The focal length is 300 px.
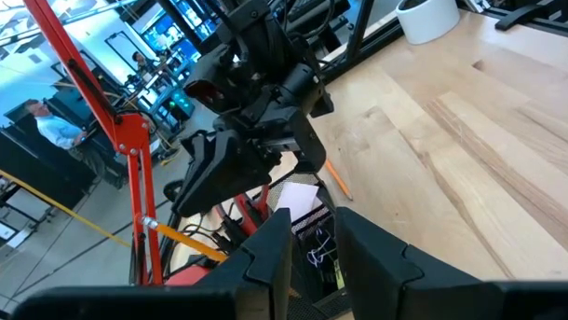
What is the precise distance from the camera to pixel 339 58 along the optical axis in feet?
2.36

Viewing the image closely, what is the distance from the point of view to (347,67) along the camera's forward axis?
0.70m

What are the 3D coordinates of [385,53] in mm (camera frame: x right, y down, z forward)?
(219, -228, 651)

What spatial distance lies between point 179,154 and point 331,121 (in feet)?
12.20

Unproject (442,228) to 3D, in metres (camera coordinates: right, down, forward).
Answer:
(0.162, 0.069, 0.305)

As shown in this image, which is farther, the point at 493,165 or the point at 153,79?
the point at 153,79

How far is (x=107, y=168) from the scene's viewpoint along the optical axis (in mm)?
4712

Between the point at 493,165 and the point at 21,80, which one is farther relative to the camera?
the point at 21,80

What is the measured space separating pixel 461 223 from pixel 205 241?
418mm

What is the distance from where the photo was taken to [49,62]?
449.3 cm

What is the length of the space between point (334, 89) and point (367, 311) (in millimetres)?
641

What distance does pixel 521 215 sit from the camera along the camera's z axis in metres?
0.27

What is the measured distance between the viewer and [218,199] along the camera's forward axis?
0.26 meters

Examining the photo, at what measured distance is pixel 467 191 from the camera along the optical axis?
0.32m

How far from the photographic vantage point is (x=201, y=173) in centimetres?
26.9

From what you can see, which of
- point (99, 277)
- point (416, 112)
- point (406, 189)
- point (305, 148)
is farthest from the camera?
point (99, 277)

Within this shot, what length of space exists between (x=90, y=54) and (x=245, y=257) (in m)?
5.60
